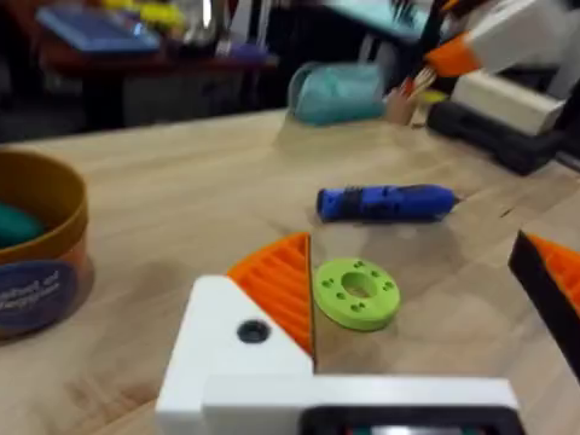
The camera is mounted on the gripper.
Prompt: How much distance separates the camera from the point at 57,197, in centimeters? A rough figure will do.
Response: 36 cm

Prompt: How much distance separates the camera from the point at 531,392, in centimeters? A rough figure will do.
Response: 33 cm

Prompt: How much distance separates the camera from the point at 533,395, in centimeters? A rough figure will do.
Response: 33 cm

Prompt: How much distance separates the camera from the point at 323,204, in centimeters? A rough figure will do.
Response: 48 cm

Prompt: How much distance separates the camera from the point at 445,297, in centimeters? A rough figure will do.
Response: 41 cm

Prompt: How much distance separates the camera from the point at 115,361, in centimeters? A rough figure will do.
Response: 32 cm

